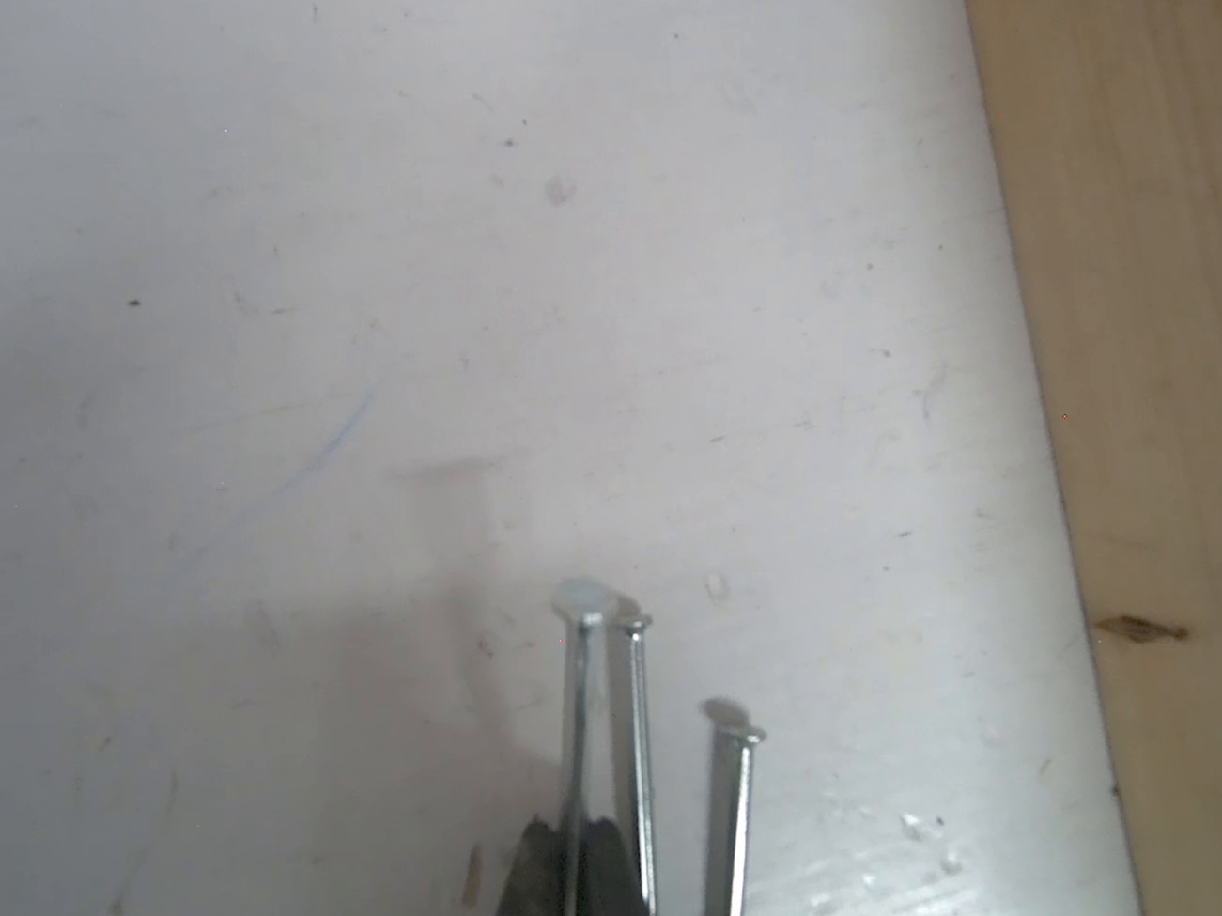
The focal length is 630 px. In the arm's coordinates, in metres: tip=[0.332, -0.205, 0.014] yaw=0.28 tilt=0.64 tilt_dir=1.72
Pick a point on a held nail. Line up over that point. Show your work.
Held nail: at (577, 704)
Where the gripper would land: (565, 843)
Error right in the picture ≈ 0.001 m
Error up in the picture ≈ 0.019 m
Picture right, in the arm's axes = (cos(yaw), sin(yaw)) = (cos(0.28), sin(0.28)) = (0.961, 0.276)
Picture up, in the arm's axes = (-sin(yaw), cos(yaw)) = (-0.276, 0.961)
Move = error right × picture right + error up × picture up = 0.001 × (0.961, 0.276) + 0.019 × (-0.276, 0.961) = (-0.004, 0.019) m
Target = tip + move = (0.332, -0.205) + (-0.004, 0.019) = (0.328, -0.186) m
Distance to move = √((-0.004)² + 0.019²) = 0.019 m
Already lined up (within 0.02 m)? 0.019 < 0.02, so yes
